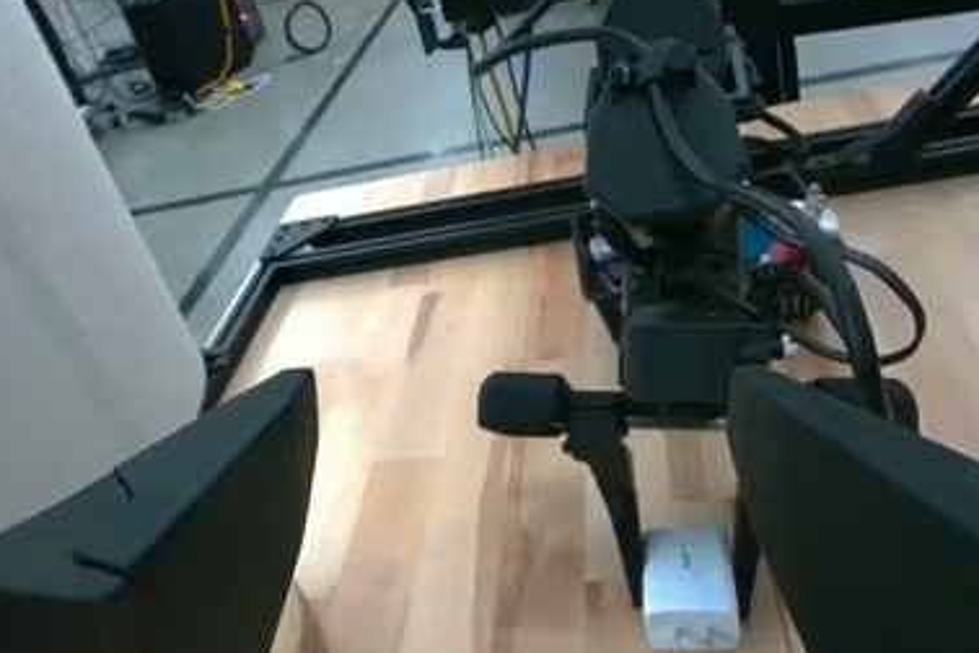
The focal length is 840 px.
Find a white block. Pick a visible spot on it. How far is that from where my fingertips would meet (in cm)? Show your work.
Where the fingertips would meet: at (530, 397), depth ≈ 11.0 cm
White block: at (690, 586), depth ≈ 35.2 cm
Forward = object depth - fingertip depth = 35.2 - 11.0 = 24.2 cm
Right of the fingertips ≈ 9.0 cm
Down from the fingertips ≈ 12.3 cm
Total distance = √(forward² + right² + down²) = √(24.2² + 9.0² + 12.3²) = 28.6 cm
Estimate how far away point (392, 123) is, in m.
3.625
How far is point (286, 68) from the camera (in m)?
4.794
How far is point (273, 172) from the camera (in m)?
3.524
